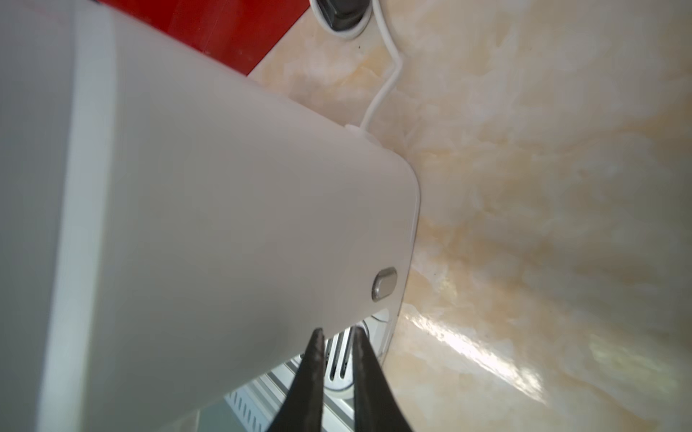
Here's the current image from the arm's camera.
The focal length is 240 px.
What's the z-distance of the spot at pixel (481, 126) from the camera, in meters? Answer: Somewhere near 0.171m.
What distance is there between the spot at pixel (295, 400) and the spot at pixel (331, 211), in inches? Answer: 2.6in
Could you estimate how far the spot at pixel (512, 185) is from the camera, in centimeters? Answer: I'd estimate 16.0cm.
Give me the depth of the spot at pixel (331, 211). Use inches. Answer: That's 4.3in.
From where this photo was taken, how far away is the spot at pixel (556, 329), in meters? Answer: 0.145m, roughly.
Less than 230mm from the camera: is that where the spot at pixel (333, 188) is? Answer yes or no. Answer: yes
